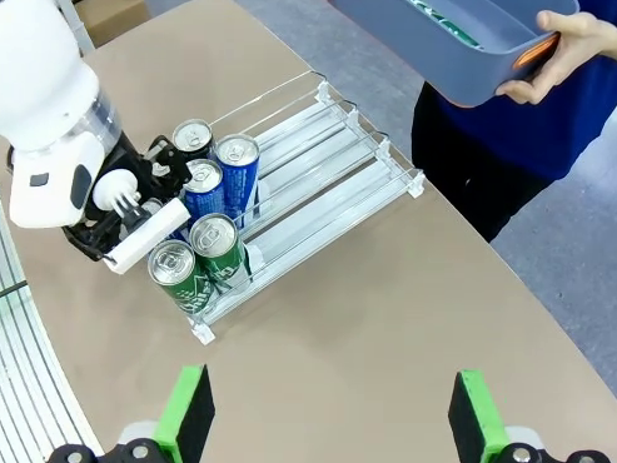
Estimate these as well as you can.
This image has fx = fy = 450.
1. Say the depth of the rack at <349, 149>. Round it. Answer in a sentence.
Seen from the camera, the rack at <349, 149> lies at a depth of 68 centimetres.
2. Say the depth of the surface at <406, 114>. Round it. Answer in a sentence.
Seen from the camera, the surface at <406, 114> lies at a depth of 183 centimetres.
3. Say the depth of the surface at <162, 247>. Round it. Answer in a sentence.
Seen from the camera, the surface at <162, 247> lies at a depth of 47 centimetres.
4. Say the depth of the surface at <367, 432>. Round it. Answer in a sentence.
Seen from the camera, the surface at <367, 432> lies at a depth of 50 centimetres.
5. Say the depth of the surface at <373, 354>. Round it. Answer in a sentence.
Seen from the camera, the surface at <373, 354> lies at a depth of 55 centimetres.
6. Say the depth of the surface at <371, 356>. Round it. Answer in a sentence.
Seen from the camera, the surface at <371, 356> lies at a depth of 55 centimetres.
